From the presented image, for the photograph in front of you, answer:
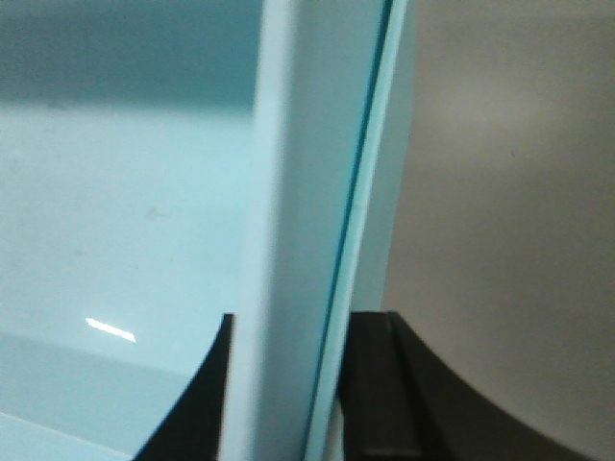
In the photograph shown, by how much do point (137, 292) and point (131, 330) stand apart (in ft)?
0.055

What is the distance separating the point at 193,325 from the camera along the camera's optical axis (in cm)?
20.1

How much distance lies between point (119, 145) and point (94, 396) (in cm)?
11.1

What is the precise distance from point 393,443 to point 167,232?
150 mm

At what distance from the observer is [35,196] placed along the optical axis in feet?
0.731

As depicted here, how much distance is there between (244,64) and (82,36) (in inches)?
3.14

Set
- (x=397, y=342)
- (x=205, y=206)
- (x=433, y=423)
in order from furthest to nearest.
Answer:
(x=205, y=206) → (x=397, y=342) → (x=433, y=423)

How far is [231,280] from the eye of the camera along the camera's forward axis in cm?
19.8

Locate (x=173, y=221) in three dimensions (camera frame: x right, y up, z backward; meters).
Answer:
(-0.056, -0.003, -0.201)

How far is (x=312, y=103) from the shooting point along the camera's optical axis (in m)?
0.077

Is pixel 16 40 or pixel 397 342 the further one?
pixel 16 40

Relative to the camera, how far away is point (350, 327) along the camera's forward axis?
101 mm

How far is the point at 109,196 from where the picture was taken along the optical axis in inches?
8.22

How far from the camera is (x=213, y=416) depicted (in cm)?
7.4

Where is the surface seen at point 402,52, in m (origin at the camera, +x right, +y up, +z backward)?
(0.026, 0.043, -0.127)

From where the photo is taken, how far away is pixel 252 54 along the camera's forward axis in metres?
0.199

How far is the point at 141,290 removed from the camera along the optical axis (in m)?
0.207

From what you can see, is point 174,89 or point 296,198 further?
point 174,89

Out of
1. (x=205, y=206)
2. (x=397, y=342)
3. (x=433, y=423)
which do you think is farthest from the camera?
(x=205, y=206)

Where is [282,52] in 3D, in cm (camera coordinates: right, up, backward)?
(-0.3, 2.2, -6.5)

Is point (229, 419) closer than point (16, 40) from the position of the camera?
Yes

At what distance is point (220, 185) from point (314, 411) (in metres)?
0.119

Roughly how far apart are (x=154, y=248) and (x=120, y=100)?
2.59 inches
